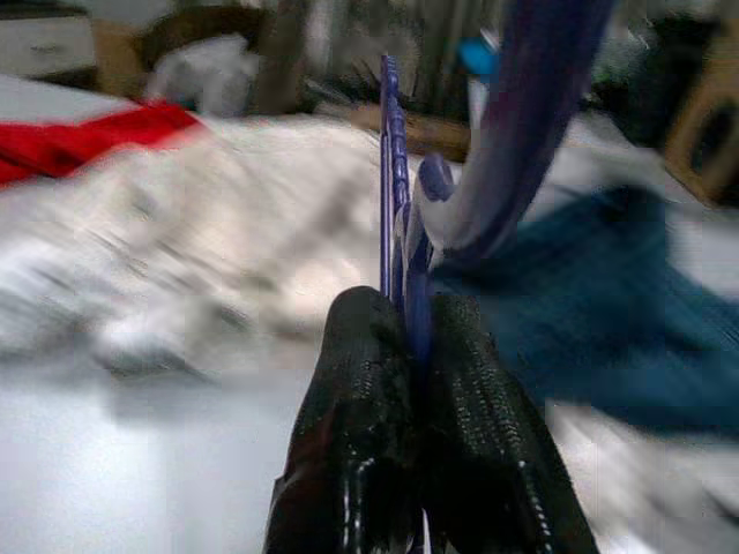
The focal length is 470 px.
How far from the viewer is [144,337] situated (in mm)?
251

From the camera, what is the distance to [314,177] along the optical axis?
36.2cm

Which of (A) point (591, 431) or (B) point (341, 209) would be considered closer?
(A) point (591, 431)

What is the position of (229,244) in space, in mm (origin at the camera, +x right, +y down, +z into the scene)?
(-98, -20, 334)

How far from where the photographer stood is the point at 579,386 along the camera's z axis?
260 millimetres

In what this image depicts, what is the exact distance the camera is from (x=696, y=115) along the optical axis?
32.84 inches

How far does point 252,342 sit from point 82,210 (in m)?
0.174

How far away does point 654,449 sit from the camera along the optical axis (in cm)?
25.3

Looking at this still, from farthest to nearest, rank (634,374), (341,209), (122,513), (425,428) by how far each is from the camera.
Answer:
1. (341,209)
2. (634,374)
3. (122,513)
4. (425,428)

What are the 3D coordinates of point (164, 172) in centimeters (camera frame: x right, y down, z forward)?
(-14.8, -7.3, 34.2)

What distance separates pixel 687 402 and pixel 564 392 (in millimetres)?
68

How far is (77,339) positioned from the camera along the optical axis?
10.70 inches

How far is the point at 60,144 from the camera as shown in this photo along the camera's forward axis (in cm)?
45.7

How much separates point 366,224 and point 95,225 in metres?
0.190

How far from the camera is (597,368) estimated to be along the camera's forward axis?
25.9 centimetres

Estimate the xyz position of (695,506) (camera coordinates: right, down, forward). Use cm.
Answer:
(16.9, 12.0, 24.1)

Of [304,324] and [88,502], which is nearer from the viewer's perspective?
[88,502]

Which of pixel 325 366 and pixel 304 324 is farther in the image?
pixel 304 324

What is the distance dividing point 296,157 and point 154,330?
0.584ft

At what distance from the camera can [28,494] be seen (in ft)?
0.705

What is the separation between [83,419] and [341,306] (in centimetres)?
23.5

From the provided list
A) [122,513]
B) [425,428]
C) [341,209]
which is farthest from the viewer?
[341,209]

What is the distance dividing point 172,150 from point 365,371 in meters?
0.358
